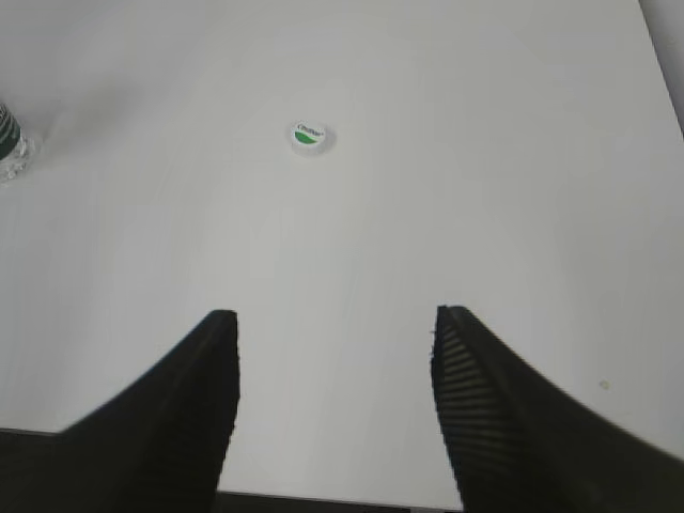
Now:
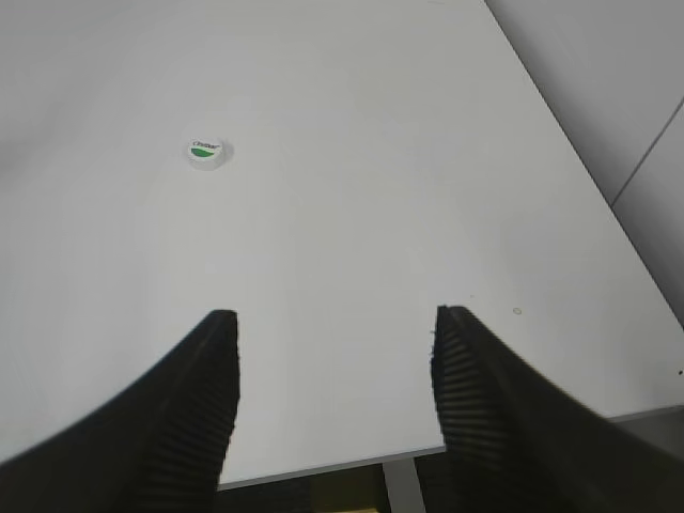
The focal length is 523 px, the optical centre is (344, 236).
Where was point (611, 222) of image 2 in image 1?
out of view
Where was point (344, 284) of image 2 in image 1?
[415, 314]
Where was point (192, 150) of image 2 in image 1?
[296, 133]
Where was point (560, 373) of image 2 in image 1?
hidden
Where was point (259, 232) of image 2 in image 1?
[342, 236]
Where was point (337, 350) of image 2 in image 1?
[392, 382]
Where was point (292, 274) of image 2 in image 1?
[365, 289]
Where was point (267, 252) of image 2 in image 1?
[346, 260]
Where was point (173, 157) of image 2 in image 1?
[276, 135]
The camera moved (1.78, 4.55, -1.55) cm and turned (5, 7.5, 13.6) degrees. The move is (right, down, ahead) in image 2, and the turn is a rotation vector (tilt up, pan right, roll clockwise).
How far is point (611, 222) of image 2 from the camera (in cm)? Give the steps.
Same point in image 1: out of view, so can't triangulate
Depth by eye ~ 44.4 cm
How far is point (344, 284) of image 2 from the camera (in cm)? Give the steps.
Same point in image 1: (415, 314)
Lens distortion: small
Without the rotation = (415, 314) rotated by (-5, -7.5, -13.6) degrees = (369, 349)
Shift in y = 349 - 284 = 65 px
Pixels from centre = 349 - 236 = 113 px
Depth = (focal length * move down - pixels from centre * move ahead) / shift = (523 * 4.55 - 113 * (-1.55)) / 65 = (2379.65 - (-175.15)) / 65 = 2554.8 / 65 = 39.3 cm
